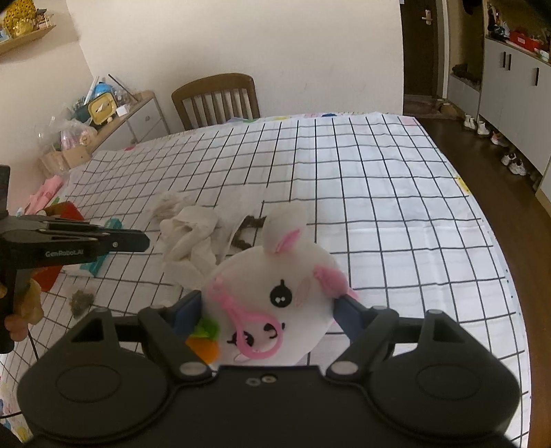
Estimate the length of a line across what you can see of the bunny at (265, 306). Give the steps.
True size: about 7.4 cm
Endpoints: (219, 353), (323, 248)
Apparent size = sqrt((323 - 219)^2 + (353 - 248)^2) = 148 px
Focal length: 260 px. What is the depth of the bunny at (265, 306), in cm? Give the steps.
Depth = focal length * true size / apparent size = 260 * 7.4 / 148 = 13.0 cm
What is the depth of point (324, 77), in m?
1.036
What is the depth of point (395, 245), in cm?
27.2
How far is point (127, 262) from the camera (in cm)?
34.0
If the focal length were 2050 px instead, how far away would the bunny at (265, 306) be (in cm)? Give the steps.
Depth = focal length * true size / apparent size = 2050 * 7.4 / 148 = 102.5 cm
